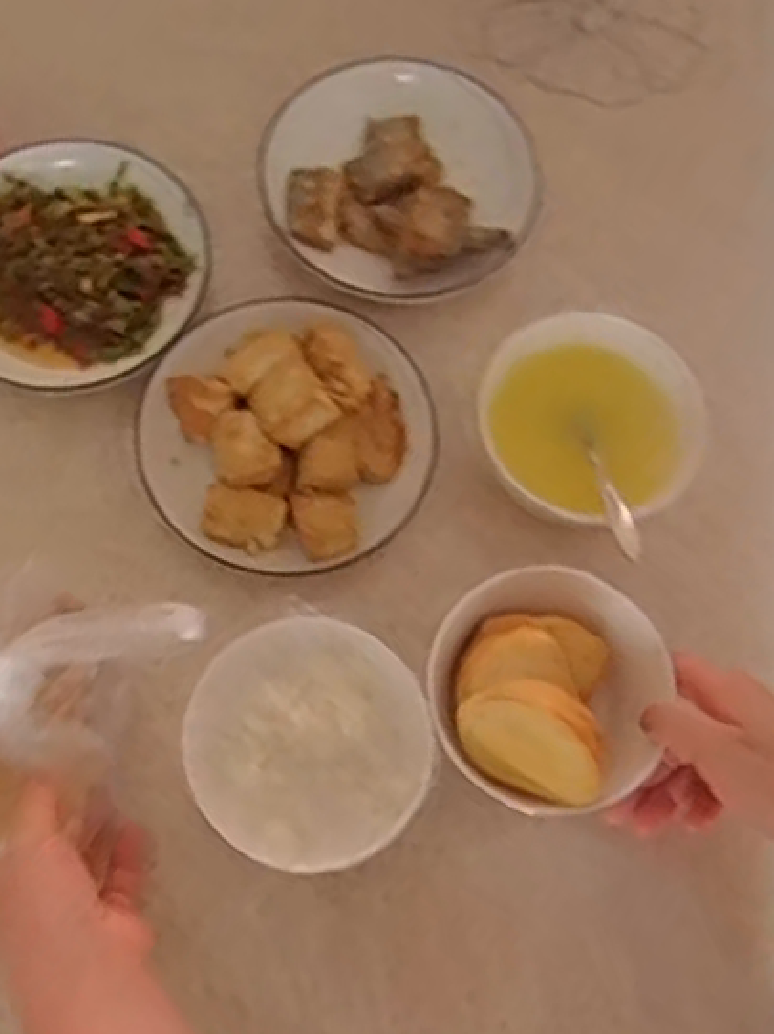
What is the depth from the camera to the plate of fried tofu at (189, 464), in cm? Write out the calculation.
Opposite edges: (134, 437), (438, 437)
Physical size across the line of sight ≈ 18.1 cm
Size in pixels = 438 − 134 = 304 px
Focal length ≈ 1090 px
Distance = focal length × physical size / size in pixels = 1090 × 18.1 / 304 = 64.9 cm
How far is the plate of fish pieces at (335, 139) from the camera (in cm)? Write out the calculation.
Opposite edges: (258, 181), (539, 181)
Physical size across the line of sight ≈ 18.5 cm
Size in pixels = 539 − 258 = 281 px
Distance = focal length × physical size / size in pixels = 1090 × 18.5 / 281 = 71.8 cm
